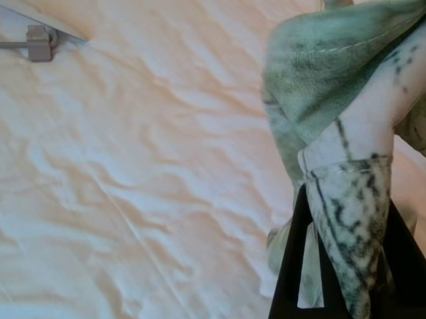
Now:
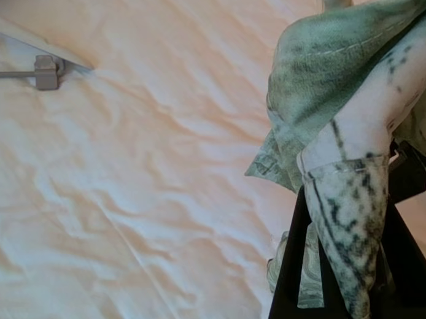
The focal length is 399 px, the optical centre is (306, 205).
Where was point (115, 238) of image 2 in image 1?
[111, 211]
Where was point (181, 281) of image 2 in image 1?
[178, 254]
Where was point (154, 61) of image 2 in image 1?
[151, 32]
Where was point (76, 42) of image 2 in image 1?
[70, 12]
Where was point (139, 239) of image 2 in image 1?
[135, 212]
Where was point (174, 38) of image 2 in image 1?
[171, 9]
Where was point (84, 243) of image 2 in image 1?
[79, 215]
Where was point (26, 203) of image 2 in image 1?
[19, 175]
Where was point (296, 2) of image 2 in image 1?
out of view
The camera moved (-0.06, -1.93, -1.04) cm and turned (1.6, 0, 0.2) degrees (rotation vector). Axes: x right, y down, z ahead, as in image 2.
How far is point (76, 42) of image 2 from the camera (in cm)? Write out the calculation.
Same point in image 1: (70, 12)
Lens distortion: too large to triangulate
Depth ≈ 58.8 cm
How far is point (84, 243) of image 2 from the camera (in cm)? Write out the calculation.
Same point in image 1: (79, 215)
Lens distortion: small
Corrected for the turn = (79, 215) rotated by (-1.6, 0, -0.2) degrees = (79, 227)
Disparity in y = 227 - 243 = -16 px
Pixels from centre = 227 - 205 = 22 px
Depth = (focal length * move down - pixels from centre * move ahead) / disparity = (399 * (-1.93) - 22 * (-1.04)) / (-16) = (-770.07 - (-22.88)) / (-16) = -747.19 / (-16) = 46.7 cm
